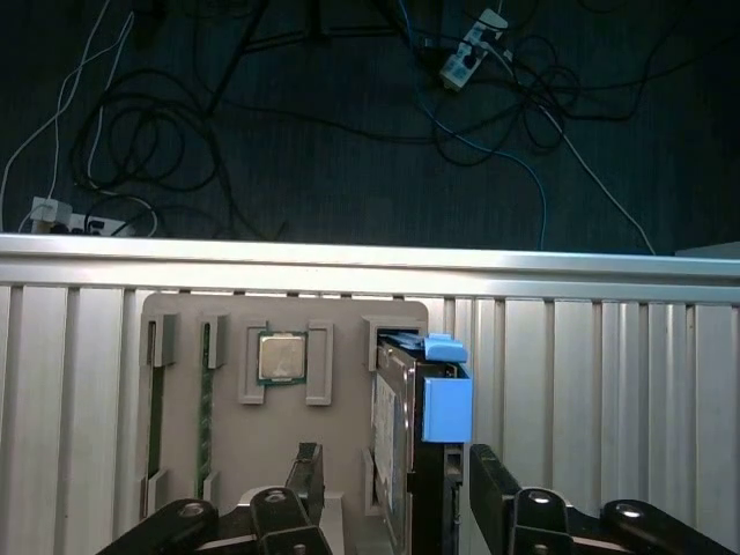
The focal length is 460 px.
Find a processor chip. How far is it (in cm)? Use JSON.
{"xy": [280, 357], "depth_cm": 32.2}
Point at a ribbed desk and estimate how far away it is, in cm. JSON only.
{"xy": [579, 382], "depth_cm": 35.5}
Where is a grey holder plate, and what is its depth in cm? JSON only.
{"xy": [184, 452], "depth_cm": 32.2}
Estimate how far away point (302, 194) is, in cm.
118.1
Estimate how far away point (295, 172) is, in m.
1.18
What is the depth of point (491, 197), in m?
1.22
